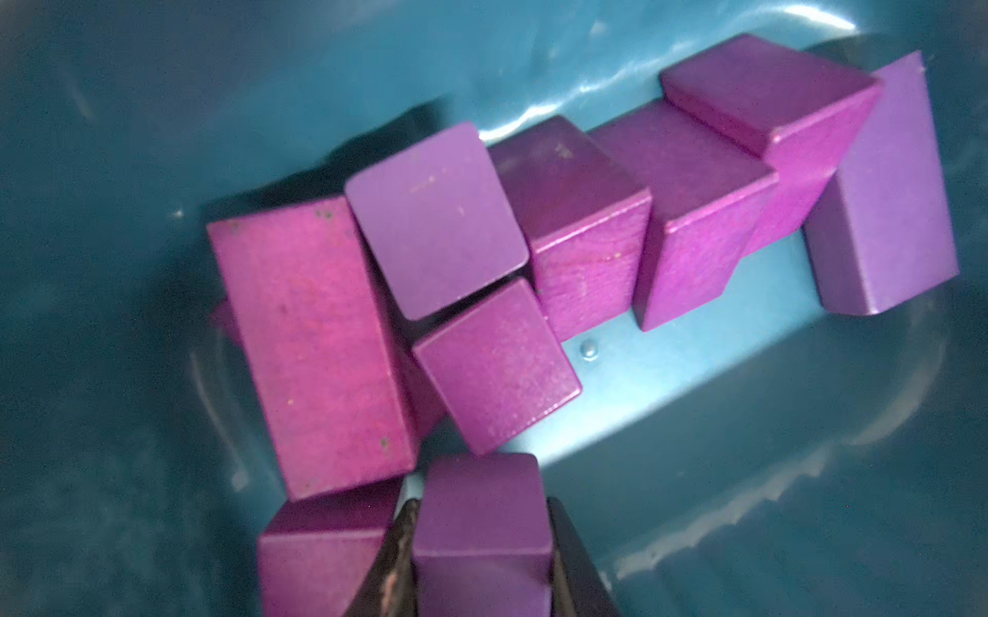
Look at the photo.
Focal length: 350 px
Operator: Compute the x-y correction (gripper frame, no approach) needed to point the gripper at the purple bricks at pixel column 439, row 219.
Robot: left by 1.0 cm, up by 7.3 cm
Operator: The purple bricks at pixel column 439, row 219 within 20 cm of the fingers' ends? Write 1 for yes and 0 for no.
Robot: 1
